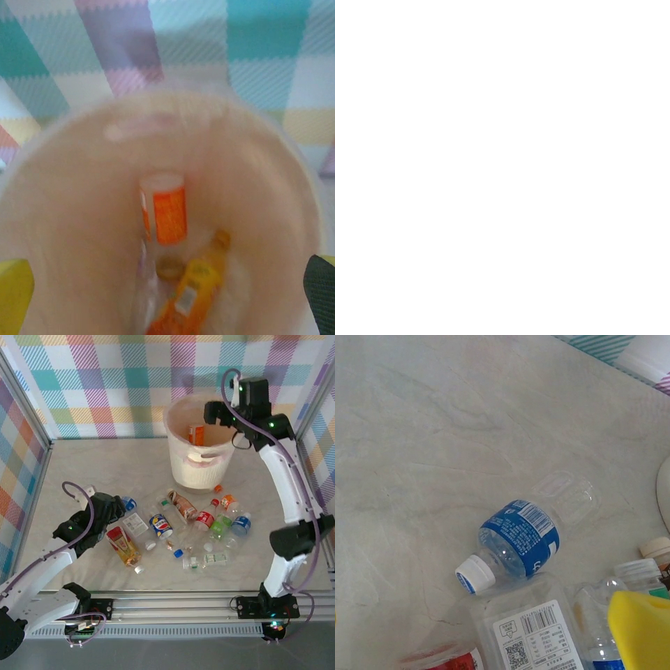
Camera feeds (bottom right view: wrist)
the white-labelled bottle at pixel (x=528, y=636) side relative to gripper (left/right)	right
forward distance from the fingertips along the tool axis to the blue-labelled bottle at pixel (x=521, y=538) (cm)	12.3
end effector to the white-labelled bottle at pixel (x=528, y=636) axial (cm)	7.5
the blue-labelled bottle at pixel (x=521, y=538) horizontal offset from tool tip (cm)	right: 4.3
